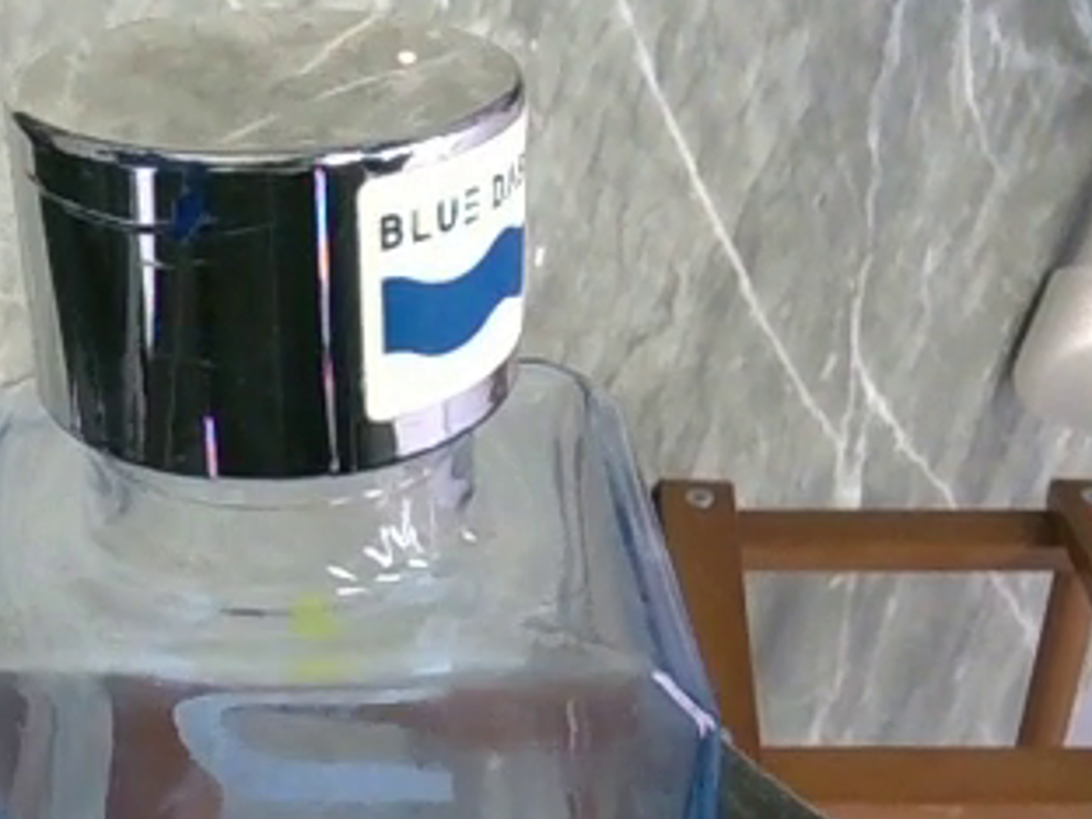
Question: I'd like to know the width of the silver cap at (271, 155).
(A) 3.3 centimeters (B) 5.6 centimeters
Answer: A

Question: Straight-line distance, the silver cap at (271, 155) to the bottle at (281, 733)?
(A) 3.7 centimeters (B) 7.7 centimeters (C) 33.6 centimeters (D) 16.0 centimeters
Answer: A

